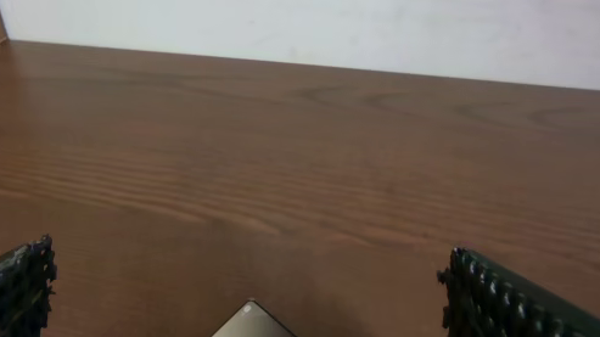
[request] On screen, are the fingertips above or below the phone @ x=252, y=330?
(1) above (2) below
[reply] (1) above
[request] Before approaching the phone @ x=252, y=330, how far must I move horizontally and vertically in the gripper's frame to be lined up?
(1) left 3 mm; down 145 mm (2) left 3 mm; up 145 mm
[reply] (1) left 3 mm; down 145 mm
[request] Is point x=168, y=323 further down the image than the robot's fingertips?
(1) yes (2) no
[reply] (1) yes
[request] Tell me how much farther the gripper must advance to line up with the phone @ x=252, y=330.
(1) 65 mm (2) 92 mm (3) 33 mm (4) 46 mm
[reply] (2) 92 mm
